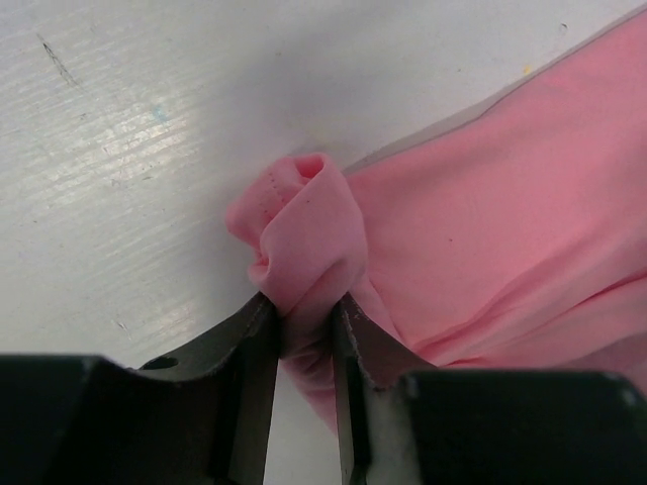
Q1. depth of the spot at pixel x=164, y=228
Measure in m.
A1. 0.148 metres

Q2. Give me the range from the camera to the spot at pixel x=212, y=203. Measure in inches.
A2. 5.9 inches

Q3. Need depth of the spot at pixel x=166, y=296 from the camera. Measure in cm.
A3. 15.5 centimetres

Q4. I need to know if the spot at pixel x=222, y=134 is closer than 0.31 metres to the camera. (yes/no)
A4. yes

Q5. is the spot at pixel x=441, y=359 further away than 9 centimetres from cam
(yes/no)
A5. yes

